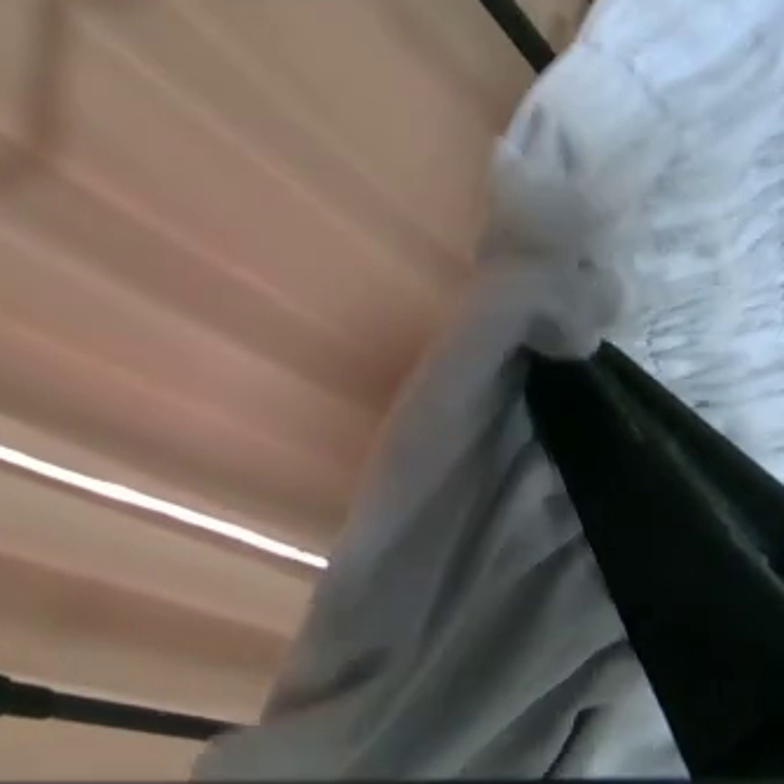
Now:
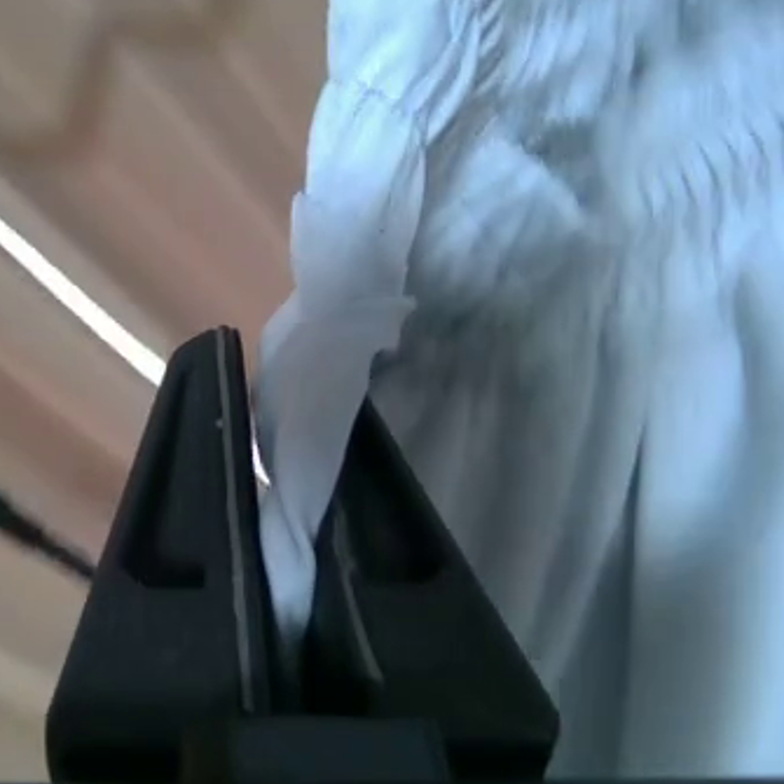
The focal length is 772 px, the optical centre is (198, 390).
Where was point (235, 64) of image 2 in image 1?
[81, 185]
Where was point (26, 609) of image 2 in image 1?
[58, 762]
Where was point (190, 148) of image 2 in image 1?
[66, 275]
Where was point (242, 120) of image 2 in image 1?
[105, 233]
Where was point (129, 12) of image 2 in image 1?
out of view
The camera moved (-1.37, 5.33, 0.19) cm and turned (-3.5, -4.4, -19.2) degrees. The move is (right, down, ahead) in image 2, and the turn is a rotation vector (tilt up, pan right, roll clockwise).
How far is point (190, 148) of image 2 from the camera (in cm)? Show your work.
In image 1: (66, 275)
Lens distortion: small
Corrected for the turn = (66, 275) rotated by (3.5, 4.4, 19.2) degrees = (177, 201)
Parallax in y = 201 - 148 = 53 px
Pixels from centre = 201 - 390 = -189 px
Depth = (focal length * move down - pixels from centre * move ahead) / parallax = (772 * 5.33 - (-189) * 0.19) / 53 = (4114.76 - (-35.91)) / 53 = 4150.67 / 53 = 78.3 cm
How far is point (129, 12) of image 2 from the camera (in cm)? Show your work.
In image 1: out of view, so can't triangulate
Depth ≈ 68.7 cm
